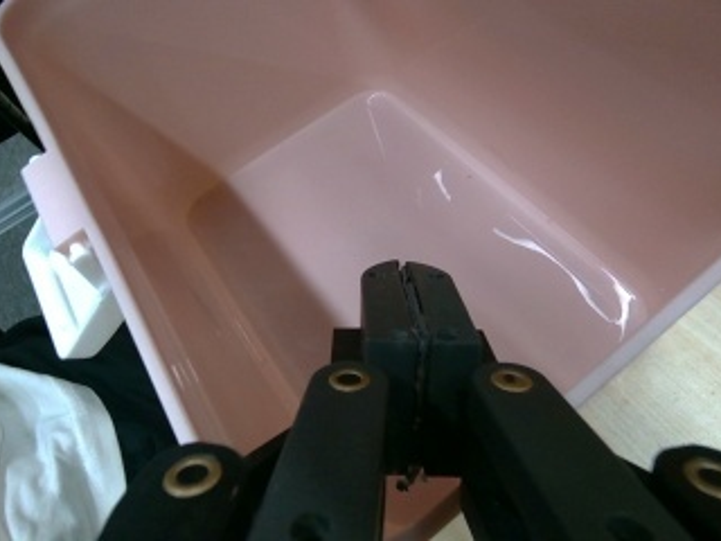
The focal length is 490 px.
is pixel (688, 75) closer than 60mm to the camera no
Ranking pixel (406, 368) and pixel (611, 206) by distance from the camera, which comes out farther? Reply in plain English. It's pixel (611, 206).
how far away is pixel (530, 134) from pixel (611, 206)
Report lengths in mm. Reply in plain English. About 48mm apart.
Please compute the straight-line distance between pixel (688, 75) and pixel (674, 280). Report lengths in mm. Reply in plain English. About 83mm apart.
